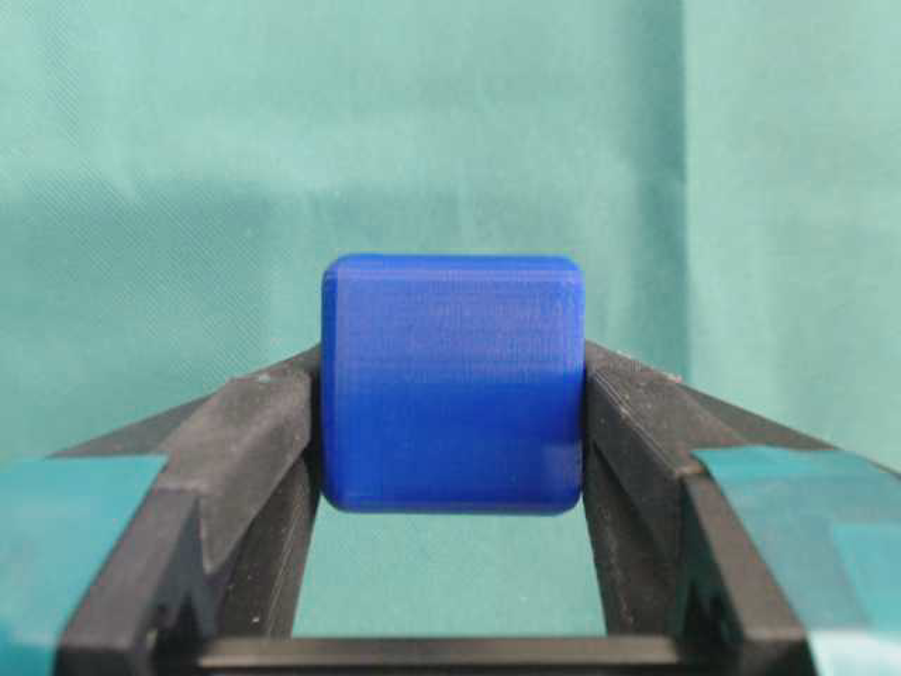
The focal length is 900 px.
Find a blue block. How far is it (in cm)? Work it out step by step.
Position in the image: (455, 352)
Endpoints: (323, 383), (582, 383)
Size in the image = 582 - 323 = 259 px
Actual size ≈ 3.9 cm
Depth = focal length × actual size / size in the image = 900 × 3.9 / 259 = 13.6 cm
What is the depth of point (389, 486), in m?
0.13
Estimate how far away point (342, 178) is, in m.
0.26
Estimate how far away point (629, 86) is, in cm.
26.2
